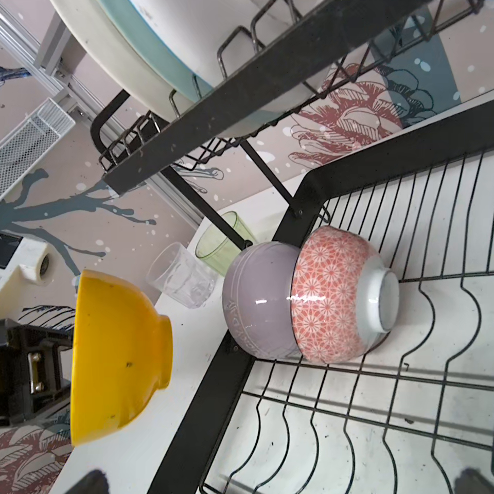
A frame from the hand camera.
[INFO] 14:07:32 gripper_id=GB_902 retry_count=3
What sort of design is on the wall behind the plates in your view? Plants and flowers, with pale dots
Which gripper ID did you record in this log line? The gripper ID in the log line is GB_902.
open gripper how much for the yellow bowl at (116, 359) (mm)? 63 mm
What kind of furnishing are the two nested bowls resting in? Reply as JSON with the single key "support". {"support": "dish rack"}
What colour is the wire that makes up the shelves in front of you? Black
